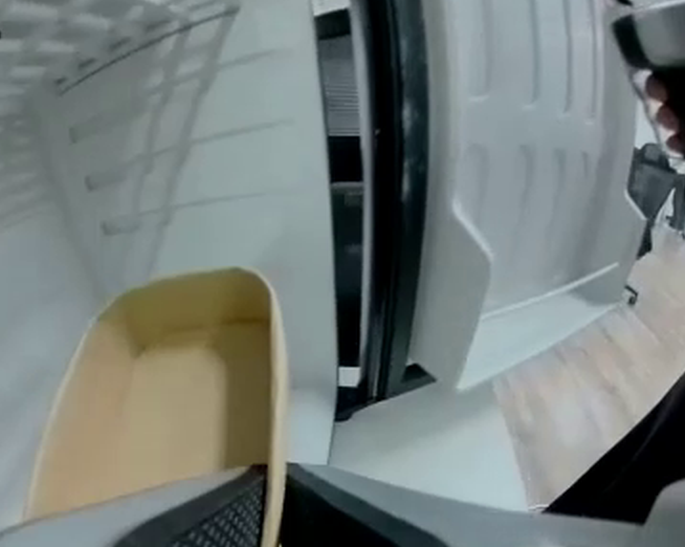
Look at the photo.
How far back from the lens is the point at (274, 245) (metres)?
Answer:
0.200 metres.
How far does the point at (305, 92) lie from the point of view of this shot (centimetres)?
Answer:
15.8 centimetres.
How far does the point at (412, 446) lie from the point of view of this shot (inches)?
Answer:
10.0 inches.
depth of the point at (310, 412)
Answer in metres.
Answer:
0.231 metres.
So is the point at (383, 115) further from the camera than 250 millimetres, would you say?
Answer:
No.
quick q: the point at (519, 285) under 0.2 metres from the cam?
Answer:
No.
